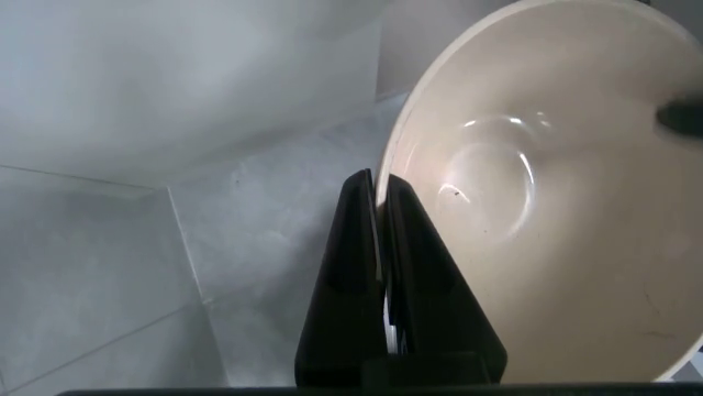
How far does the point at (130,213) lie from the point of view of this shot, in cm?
Around 56.9 cm.
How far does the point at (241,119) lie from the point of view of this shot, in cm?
Around 43.2 cm.
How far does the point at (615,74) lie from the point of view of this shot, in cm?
Around 13.8 cm.
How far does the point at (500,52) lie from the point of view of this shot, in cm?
Around 13.1 cm.
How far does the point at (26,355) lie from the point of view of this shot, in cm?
Around 34.6 cm.
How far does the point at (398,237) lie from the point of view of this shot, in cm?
Around 8.9 cm.
